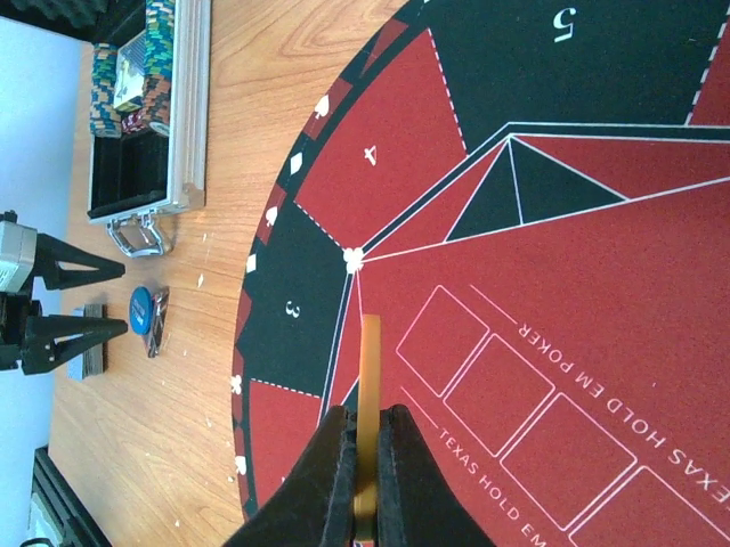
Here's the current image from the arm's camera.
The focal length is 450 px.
From this vantage point, how far off is point column 578, row 76 in metres?
Answer:
0.184 metres
Could you estimate how far point column 74, row 254 is from the camera in metres?
Answer:
0.416 metres
How far away does point column 497, row 57 sit from the point where this was shot in metres?
Answer:
0.209 metres
what depth is point column 665, row 349 at
Give it in metres.
Answer:
0.160 metres
Tell me the distance from the viewpoint to point column 216, row 228. Give it in metres.
Answer:
0.378 metres
